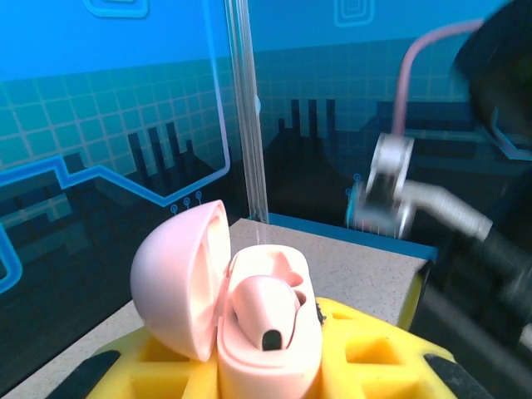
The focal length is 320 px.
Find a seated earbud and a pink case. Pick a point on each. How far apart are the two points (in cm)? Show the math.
Seated earbud: at (267, 305), depth: about 5.8 cm
Pink case: at (185, 274), depth: about 5.6 cm
Gap across the image: about 1.5 cm
Depth gap = 5.8 - 5.6 = 0.2 cm
Distance = sqrt(gap across the image^2 + depth gap^2) = sqrt(1.5^2 + 0.2^2) = 1.5 cm
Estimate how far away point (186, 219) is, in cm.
7.1
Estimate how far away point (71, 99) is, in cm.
47.5
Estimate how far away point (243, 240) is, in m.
0.769
